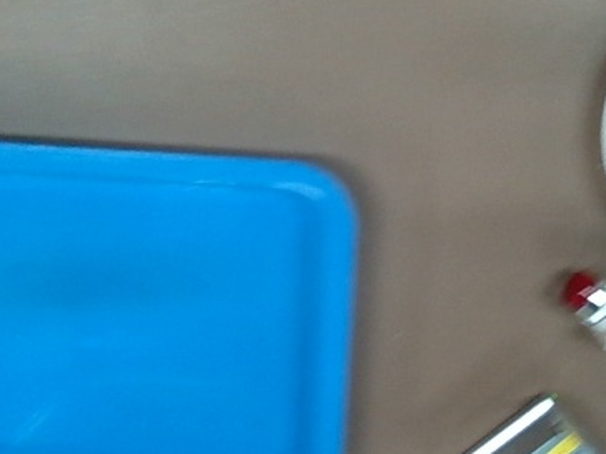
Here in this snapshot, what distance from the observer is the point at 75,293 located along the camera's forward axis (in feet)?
1.376

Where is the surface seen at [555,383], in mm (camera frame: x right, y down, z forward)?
(167, 104, 407)

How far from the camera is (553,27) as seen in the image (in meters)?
0.346

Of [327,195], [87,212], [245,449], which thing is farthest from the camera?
[245,449]

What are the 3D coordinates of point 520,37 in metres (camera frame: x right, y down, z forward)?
(0.119, -0.104, 0.350)

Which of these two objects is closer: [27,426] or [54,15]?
[54,15]

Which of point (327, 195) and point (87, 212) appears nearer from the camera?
point (327, 195)

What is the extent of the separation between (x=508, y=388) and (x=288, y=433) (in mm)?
152

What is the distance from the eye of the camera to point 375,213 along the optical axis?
38.6 cm

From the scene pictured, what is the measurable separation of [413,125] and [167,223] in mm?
157

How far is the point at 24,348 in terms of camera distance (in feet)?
1.427

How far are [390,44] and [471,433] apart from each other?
0.851 ft

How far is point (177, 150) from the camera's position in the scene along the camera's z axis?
1.273 feet

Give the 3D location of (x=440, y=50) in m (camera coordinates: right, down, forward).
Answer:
(0.076, -0.097, 0.357)

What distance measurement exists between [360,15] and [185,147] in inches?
4.87

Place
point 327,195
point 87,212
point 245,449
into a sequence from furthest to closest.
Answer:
point 245,449
point 87,212
point 327,195

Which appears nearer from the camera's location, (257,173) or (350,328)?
(257,173)

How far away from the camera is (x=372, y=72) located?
1.194 ft

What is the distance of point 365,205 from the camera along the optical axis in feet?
1.265

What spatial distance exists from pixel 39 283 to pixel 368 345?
0.210 m

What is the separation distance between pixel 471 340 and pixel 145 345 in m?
0.211

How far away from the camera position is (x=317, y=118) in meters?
0.374

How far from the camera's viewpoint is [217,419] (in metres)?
0.437
